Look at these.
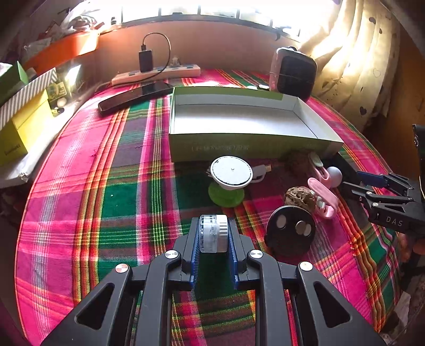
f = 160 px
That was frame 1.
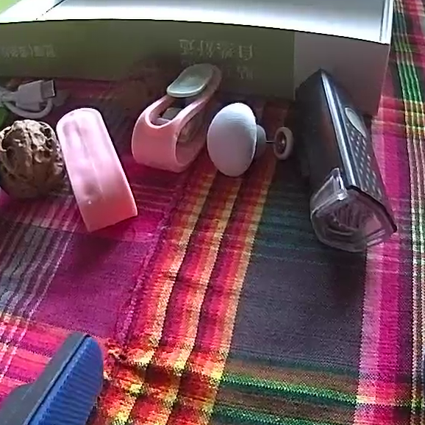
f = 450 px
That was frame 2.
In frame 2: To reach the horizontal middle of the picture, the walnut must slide right.
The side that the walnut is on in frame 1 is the right.
